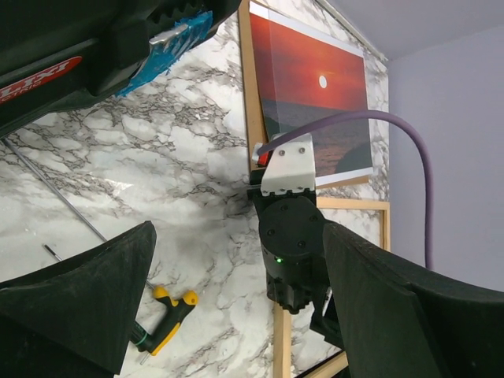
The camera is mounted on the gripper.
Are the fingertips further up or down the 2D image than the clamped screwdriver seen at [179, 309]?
up
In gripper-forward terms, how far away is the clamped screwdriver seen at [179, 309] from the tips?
42 mm
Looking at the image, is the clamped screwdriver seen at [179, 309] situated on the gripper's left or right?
left
